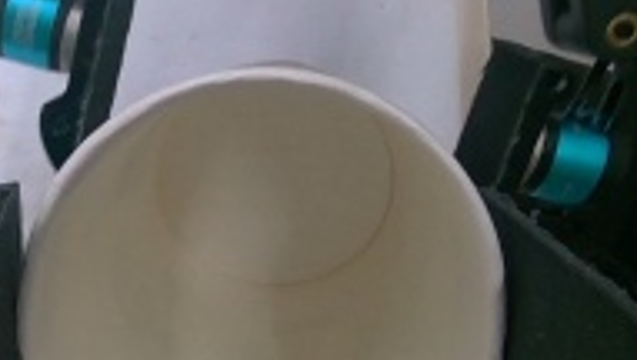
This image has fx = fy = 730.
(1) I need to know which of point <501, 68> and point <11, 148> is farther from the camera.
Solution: Point <11, 148>
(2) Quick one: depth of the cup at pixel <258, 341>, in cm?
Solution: 13.9 cm
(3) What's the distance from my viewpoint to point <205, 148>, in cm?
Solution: 13.3 cm
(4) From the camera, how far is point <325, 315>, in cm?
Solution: 14.5 cm
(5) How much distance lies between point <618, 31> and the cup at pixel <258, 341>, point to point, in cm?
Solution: 8.0 cm
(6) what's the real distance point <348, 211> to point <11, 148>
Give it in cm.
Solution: 14.9 cm
